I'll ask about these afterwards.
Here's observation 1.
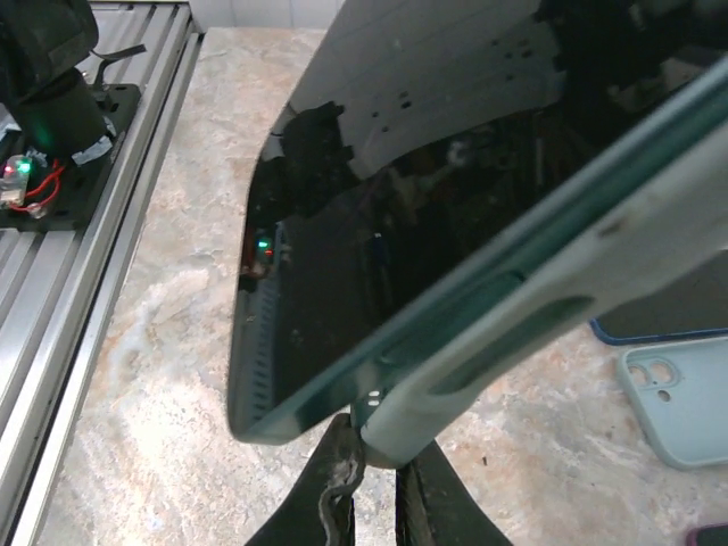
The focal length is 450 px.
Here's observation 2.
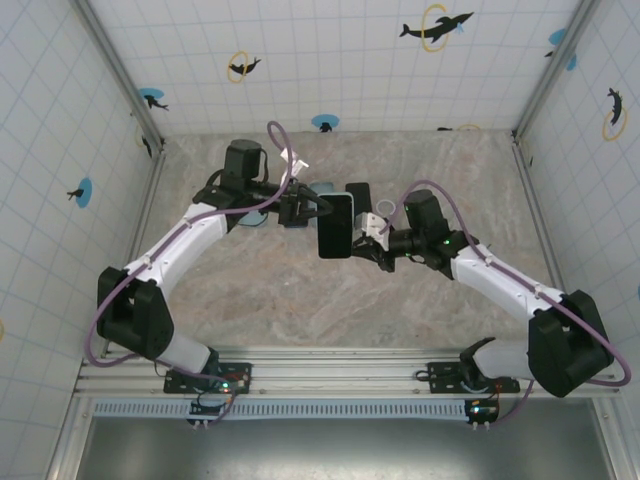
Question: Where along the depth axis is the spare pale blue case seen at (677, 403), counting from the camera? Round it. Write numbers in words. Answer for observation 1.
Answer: twenty-eight centimetres

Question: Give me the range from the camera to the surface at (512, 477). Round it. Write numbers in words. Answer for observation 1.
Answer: twenty-five centimetres

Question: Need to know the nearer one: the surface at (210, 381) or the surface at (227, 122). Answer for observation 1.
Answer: the surface at (210, 381)

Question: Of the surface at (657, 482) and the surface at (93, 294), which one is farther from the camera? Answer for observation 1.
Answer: the surface at (93, 294)

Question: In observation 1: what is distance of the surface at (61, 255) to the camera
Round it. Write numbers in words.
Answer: thirty-three centimetres

